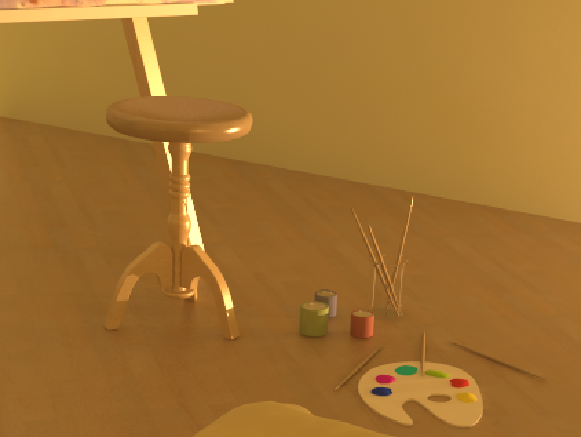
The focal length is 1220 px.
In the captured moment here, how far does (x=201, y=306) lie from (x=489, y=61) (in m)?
1.64

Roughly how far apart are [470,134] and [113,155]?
4.68 feet

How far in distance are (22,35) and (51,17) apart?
2.24m

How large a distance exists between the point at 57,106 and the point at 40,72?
16 cm

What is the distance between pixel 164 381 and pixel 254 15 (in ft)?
7.55

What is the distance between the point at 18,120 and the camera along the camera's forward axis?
5475 millimetres

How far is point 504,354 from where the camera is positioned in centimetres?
307

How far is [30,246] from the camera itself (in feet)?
12.4

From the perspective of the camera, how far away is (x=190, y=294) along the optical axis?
10.4 feet

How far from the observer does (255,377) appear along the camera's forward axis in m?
2.88

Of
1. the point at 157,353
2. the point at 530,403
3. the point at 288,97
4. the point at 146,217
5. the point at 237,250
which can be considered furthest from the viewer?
the point at 288,97

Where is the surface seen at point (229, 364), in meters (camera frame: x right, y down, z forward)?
(-0.15, 0.35, 2.94)

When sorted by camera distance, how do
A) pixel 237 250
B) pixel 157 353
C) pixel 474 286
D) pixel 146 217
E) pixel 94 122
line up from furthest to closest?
pixel 94 122
pixel 146 217
pixel 237 250
pixel 474 286
pixel 157 353

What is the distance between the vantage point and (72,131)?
533 centimetres

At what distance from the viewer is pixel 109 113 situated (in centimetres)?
301

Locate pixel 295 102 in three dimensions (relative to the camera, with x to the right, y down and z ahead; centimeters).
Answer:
(2, -44, 482)

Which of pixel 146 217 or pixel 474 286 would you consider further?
pixel 146 217

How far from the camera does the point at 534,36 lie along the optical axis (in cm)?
429

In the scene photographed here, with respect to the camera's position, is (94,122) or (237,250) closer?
(237,250)

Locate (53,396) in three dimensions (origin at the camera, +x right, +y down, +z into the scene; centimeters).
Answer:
(-52, 39, 274)

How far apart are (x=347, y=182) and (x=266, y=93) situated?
48cm

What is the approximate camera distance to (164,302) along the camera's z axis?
334 centimetres

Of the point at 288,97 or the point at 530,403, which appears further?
the point at 288,97
